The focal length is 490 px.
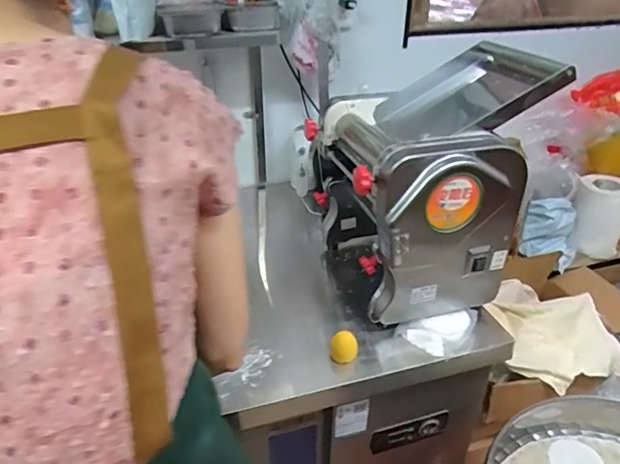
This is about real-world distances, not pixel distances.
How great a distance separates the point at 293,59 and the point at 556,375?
94.8 centimetres

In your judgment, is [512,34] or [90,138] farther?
[512,34]

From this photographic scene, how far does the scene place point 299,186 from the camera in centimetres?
143.0

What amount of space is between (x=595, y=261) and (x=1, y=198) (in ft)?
4.87

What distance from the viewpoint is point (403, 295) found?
0.89 meters

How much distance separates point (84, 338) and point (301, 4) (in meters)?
0.94

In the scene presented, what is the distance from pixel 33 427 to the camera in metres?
0.36

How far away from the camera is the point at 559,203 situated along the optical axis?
132.2 cm

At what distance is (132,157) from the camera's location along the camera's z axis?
1.267ft

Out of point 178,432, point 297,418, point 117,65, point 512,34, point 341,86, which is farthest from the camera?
point 512,34

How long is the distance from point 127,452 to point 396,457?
80.7 cm

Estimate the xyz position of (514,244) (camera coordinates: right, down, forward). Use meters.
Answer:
(0.548, 0.035, 1.312)

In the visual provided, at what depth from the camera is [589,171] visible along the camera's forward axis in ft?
4.48

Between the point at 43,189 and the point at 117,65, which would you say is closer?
the point at 43,189

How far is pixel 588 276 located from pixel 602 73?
2.142ft

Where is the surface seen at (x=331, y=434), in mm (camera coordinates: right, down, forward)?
(39, 376, 910)

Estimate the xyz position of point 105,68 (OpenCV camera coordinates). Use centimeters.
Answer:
(-16.4, -13.1, 39.3)

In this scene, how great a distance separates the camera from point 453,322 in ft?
3.01

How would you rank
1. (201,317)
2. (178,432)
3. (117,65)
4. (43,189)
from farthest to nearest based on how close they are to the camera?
(201,317) → (178,432) → (117,65) → (43,189)

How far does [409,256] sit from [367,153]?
1.068 ft

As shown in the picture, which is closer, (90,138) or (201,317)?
(90,138)

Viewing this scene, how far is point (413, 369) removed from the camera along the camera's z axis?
86.0 cm

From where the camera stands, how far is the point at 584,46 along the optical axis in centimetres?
147.6
